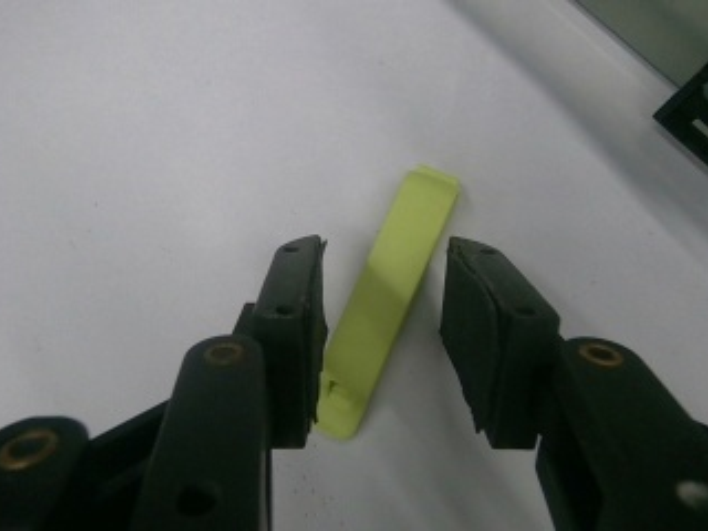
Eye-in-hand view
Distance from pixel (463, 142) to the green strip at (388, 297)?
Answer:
4 cm
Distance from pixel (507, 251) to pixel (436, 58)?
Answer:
5 cm
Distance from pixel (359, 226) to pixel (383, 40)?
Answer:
5 cm
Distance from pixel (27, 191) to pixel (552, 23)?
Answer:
15 cm
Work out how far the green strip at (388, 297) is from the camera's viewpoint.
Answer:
11 cm
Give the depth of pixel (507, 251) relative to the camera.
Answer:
12 cm
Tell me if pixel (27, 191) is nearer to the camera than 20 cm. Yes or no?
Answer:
yes
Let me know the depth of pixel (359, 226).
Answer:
12 cm
